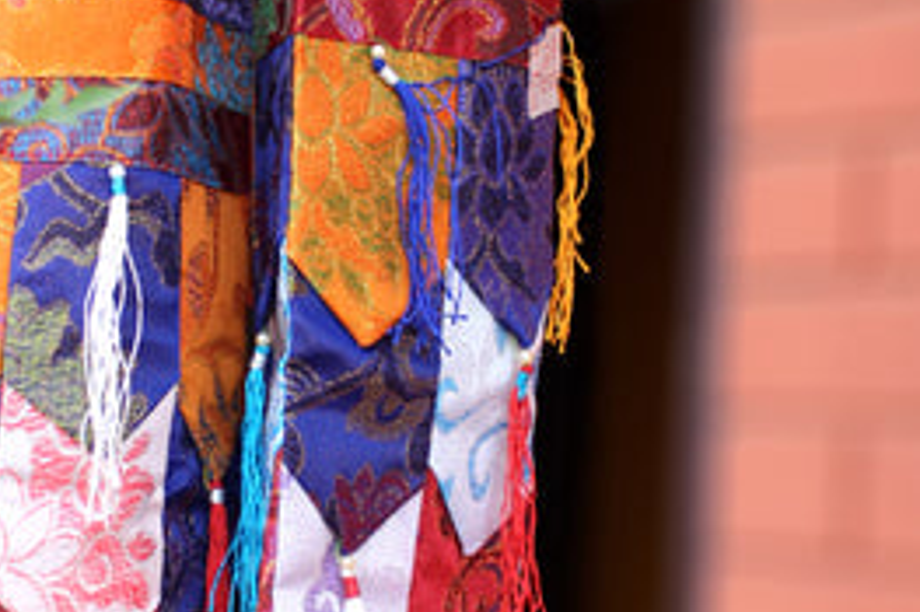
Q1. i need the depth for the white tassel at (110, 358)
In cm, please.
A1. 102.7 centimeters

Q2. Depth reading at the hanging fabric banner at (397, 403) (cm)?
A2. 101.6 centimeters

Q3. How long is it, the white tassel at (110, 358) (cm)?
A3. 13.2 centimeters

